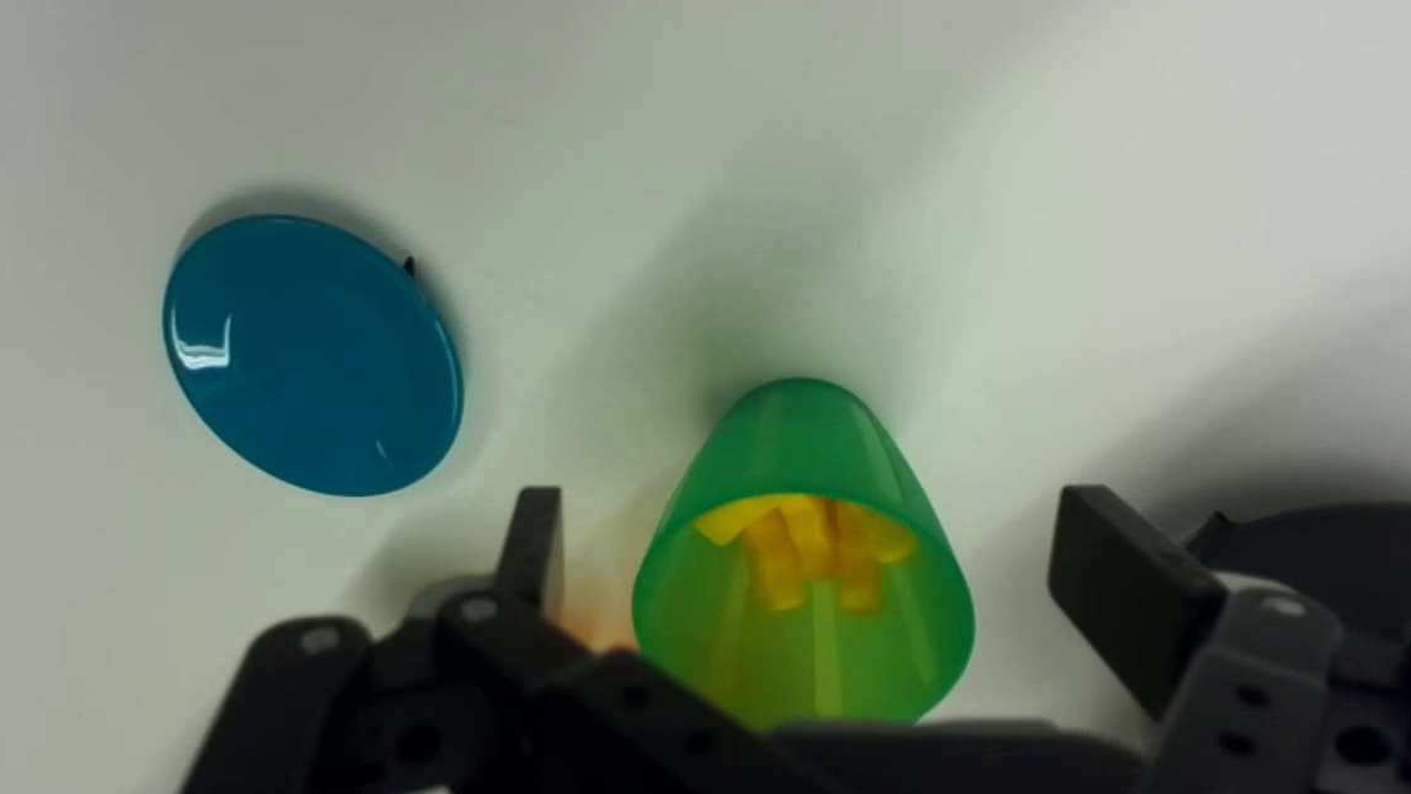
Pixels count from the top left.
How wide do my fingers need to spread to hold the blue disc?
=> 10 cm.
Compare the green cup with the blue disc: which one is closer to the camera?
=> The green cup.
